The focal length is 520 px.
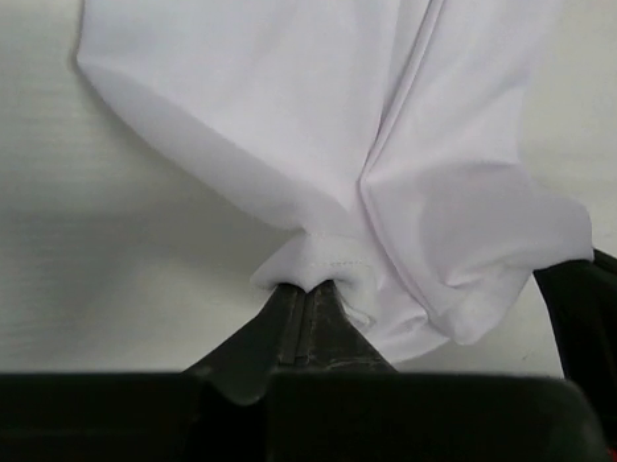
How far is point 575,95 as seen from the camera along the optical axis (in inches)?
11.88

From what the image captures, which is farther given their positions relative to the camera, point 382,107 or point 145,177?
point 382,107

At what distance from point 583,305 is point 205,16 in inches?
7.47

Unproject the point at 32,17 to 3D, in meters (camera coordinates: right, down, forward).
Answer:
(-0.086, -0.066, 0.163)

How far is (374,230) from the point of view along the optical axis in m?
0.254

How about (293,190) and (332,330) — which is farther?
(293,190)

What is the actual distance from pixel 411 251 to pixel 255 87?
10.5 centimetres

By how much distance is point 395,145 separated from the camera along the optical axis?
0.805 feet

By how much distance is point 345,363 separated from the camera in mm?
83

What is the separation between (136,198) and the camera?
0.676 ft

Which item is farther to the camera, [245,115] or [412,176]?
[412,176]

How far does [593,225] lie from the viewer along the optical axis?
0.381m

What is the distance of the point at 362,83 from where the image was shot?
0.737 feet

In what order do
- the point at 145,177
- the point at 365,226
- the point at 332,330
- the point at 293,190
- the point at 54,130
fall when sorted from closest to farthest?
the point at 332,330 < the point at 54,130 < the point at 145,177 < the point at 293,190 < the point at 365,226

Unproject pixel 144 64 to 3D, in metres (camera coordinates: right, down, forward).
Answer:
(-0.057, -0.058, 0.182)

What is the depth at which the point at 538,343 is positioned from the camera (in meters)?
0.425

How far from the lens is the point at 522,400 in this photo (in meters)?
0.033

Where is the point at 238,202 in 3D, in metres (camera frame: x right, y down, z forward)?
(-0.030, -0.012, 0.227)

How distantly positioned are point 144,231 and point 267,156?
0.059 m

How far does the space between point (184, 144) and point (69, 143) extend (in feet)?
0.131

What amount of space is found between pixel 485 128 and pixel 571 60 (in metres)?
0.074

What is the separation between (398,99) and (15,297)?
179 millimetres

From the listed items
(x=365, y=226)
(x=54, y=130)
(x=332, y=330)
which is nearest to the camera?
(x=332, y=330)
